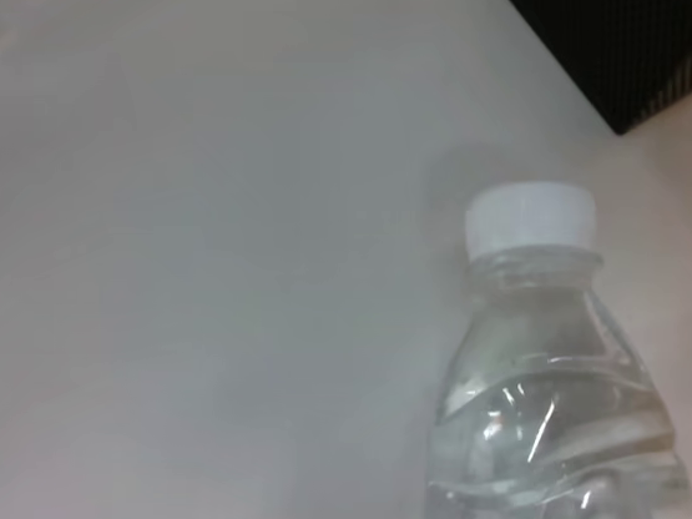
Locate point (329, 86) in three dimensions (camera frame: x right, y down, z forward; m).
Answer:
(-0.005, -0.053, 0.234)

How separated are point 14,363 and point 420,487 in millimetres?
114

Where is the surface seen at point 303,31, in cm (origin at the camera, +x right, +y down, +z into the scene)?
(-1.3, -7.1, 23.9)

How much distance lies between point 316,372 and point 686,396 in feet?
0.335

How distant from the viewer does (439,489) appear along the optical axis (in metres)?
0.196

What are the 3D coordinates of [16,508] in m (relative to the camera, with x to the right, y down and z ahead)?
(-0.085, 0.064, 0.197)

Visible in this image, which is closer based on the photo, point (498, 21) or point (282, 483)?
point (282, 483)

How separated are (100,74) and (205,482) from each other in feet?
0.411

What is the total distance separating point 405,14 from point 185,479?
0.506 ft

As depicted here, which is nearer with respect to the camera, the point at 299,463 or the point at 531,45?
the point at 299,463

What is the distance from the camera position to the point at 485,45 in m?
0.238

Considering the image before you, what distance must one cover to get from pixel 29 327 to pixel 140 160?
0.057 m

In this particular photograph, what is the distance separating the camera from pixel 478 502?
0.613ft

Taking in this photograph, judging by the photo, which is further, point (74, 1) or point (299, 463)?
point (74, 1)

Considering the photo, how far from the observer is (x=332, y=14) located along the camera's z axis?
0.790ft

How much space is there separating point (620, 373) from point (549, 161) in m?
0.066

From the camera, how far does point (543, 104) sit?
232 mm

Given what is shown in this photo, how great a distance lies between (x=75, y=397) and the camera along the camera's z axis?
0.673ft

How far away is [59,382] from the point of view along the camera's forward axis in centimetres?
20.6

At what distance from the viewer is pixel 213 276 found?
0.215 m

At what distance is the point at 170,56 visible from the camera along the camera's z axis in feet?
0.773
